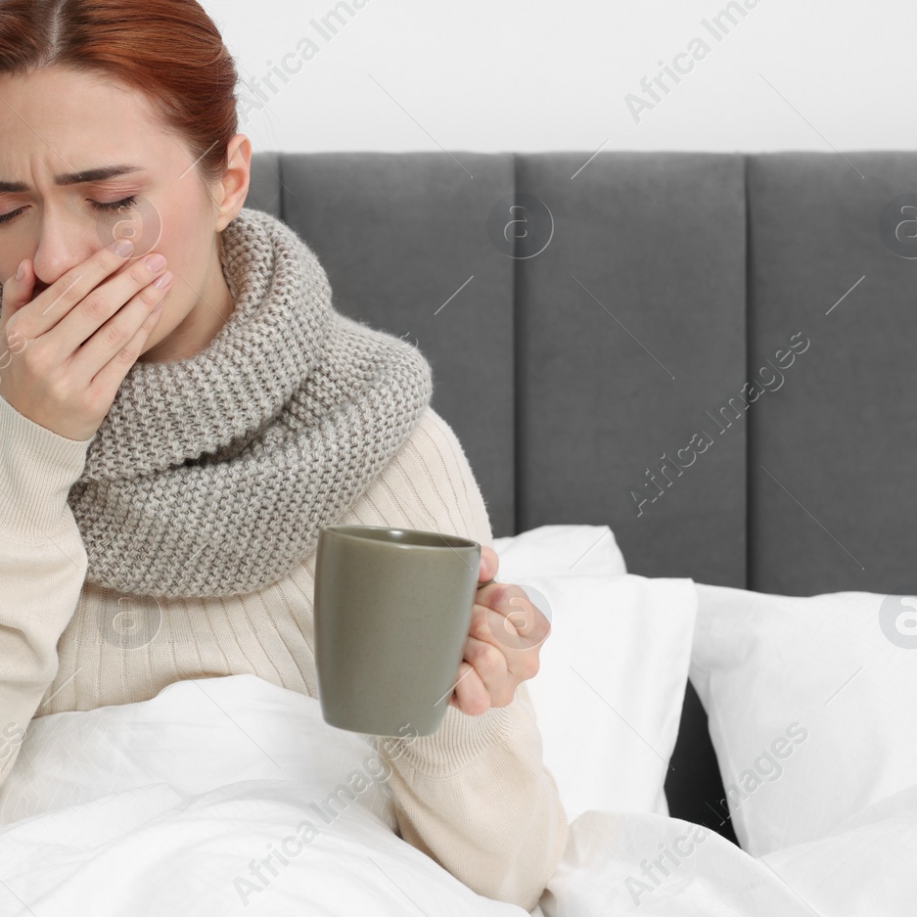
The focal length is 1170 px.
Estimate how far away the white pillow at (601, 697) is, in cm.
121.1
